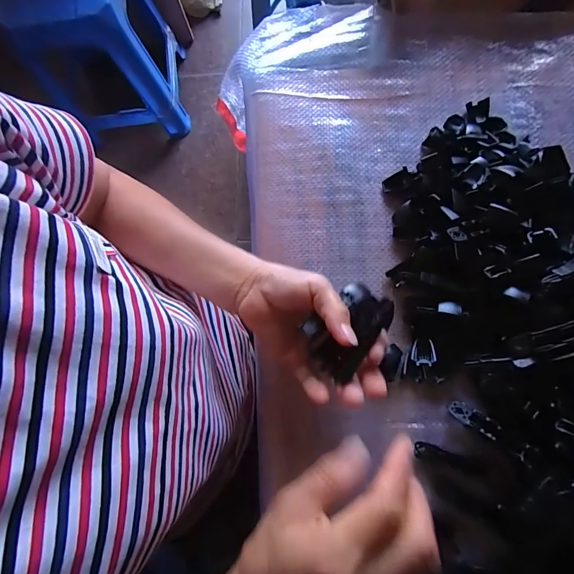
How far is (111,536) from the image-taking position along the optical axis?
0.190 m

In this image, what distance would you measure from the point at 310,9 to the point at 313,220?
0.246 meters

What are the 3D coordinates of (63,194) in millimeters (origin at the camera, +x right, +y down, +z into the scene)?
(-150, -63, 233)

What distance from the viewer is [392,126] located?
360 millimetres

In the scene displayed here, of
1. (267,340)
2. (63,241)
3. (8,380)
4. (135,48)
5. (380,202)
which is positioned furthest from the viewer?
(135,48)

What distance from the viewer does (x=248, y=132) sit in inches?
14.42

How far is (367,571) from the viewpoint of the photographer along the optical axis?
196 mm

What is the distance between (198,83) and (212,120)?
158 mm

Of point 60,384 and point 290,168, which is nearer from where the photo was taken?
point 60,384

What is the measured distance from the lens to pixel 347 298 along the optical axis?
0.959ft

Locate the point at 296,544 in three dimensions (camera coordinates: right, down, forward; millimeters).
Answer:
(5, 145, 217)

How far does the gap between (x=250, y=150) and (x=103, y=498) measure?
308 millimetres

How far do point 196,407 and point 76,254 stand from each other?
5.32 inches

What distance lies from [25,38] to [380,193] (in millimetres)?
998

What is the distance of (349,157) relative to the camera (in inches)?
13.92

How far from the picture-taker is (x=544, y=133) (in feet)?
1.141

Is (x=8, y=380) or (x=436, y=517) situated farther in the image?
(x=436, y=517)

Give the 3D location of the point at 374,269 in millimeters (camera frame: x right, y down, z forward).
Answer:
(83, -18, 344)

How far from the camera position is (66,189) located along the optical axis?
23.4 centimetres

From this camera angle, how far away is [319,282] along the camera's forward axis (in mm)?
276

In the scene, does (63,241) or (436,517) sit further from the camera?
(436,517)

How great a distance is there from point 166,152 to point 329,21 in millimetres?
974

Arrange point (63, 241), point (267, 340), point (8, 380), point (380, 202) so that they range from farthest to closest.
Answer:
point (380, 202), point (267, 340), point (63, 241), point (8, 380)
